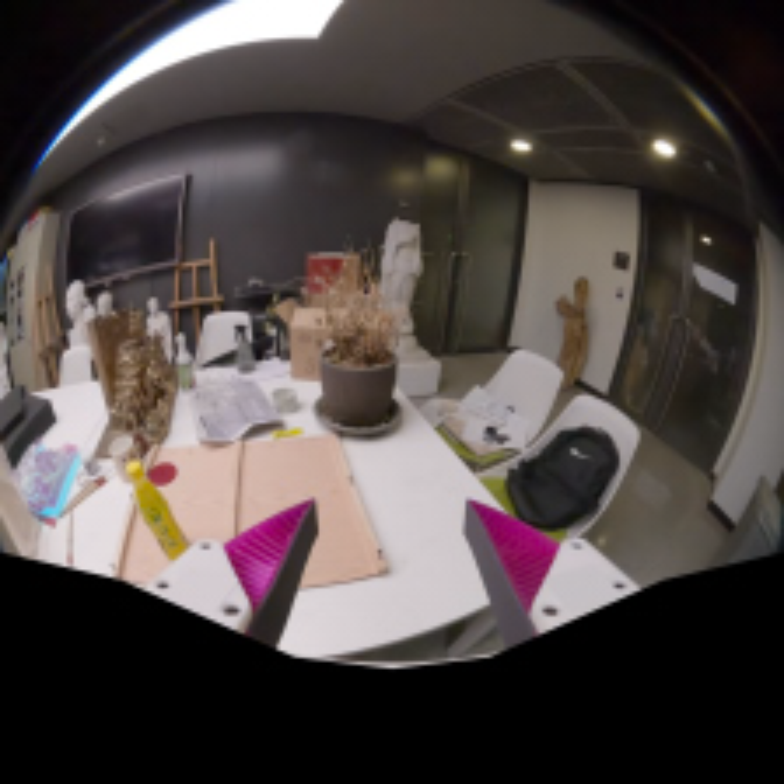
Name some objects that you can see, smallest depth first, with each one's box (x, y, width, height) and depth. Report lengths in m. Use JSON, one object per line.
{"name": "yellow bottle", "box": [126, 462, 63, 98], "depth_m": 0.347}
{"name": "brown drawing board", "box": [119, 434, 266, 154], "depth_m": 0.595}
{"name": "potted dried plant", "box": [322, 280, 77, 147], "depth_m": 0.859}
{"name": "dried flower bunch", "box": [326, 276, 73, 92], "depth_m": 0.860}
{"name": "newspaper", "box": [192, 378, 92, 66], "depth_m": 0.903}
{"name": "black backpack", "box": [508, 427, 112, 101], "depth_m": 0.949}
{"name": "cardboard box", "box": [290, 308, 36, 74], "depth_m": 1.107}
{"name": "white chair", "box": [483, 396, 157, 143], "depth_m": 1.116}
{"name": "white chair", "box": [420, 350, 144, 94], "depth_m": 1.532}
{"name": "white chair", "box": [196, 312, 56, 56], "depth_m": 1.828}
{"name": "wooden easel", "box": [168, 238, 56, 105], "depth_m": 2.164}
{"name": "white statue", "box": [382, 220, 42, 137], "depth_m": 2.419}

